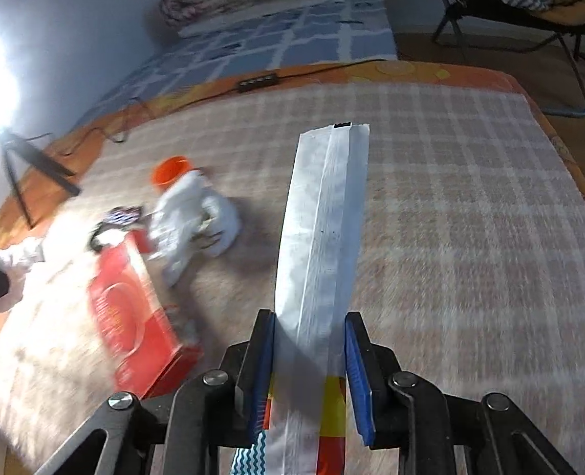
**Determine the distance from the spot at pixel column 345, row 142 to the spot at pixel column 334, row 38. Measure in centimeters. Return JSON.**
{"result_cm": 60.4}

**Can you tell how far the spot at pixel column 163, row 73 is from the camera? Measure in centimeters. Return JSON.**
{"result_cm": 77.6}

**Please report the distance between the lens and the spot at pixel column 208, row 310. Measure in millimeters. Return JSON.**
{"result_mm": 222}

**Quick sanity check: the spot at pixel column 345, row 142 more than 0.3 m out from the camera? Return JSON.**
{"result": false}

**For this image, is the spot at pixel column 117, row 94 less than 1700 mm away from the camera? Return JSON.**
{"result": true}

